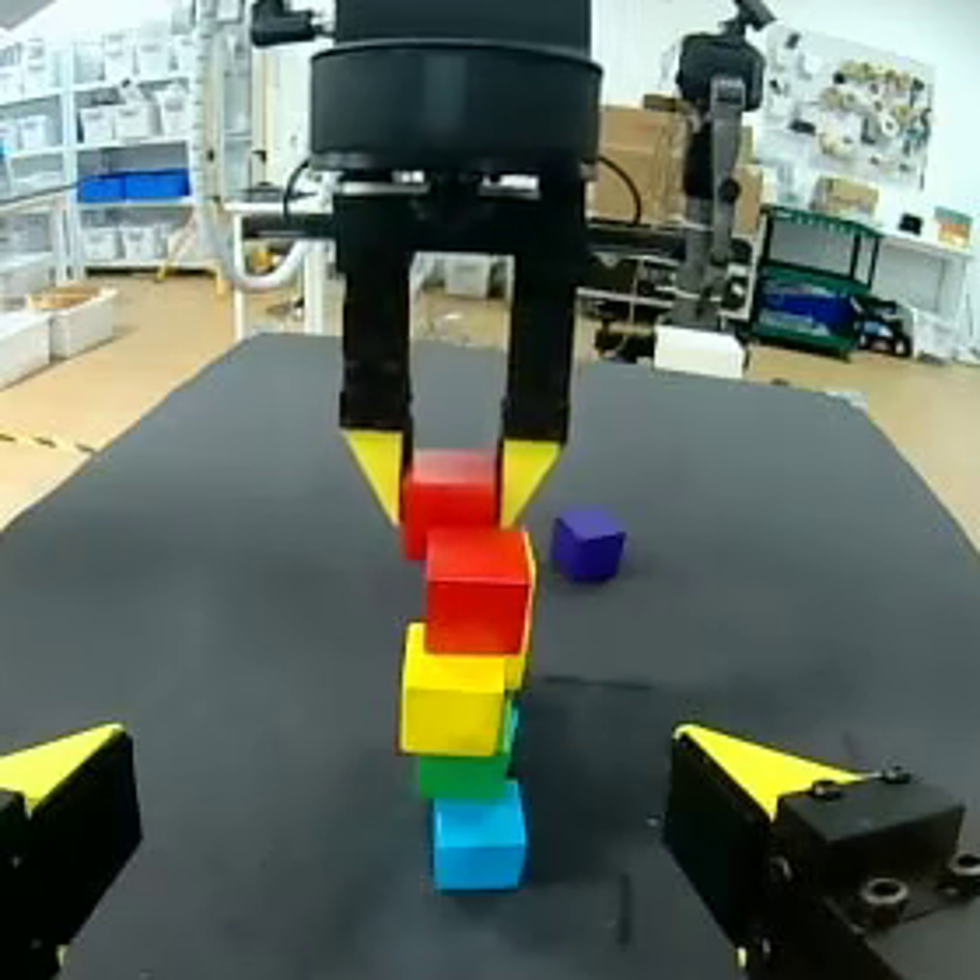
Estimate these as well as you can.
If the purple cube at [589, 537] were moved to exactly where the red cube at [481, 565] is, would it look bigger in the photo?
Answer: Yes
If an editor dragged the two together until they overlapped, respecting occlusion by depth, which of the red cube at [481, 565] or the purple cube at [589, 537] would stay fully visible?
Answer: The red cube
Zoomed in at the bottom of this image and scrolling up, which of the yellow cube at [449, 694] or the purple cube at [589, 537] comes into view first?
Answer: The yellow cube
